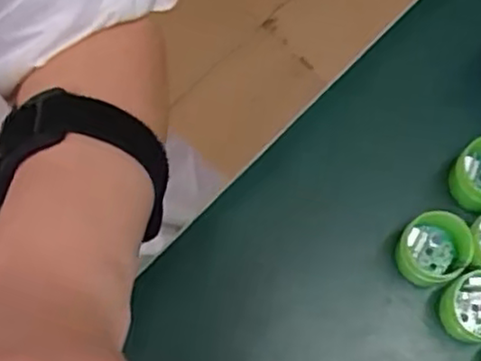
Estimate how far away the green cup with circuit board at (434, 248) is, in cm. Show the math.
Opposite edges: (394, 249), (474, 249)
Physical size: about 3.6 cm
Size in the image = 474 - 394 = 80 px
Focal length: about 690 px
Depth = focal length * physical size / size in the image = 690 * 3.6 / 80 = 31.1 cm
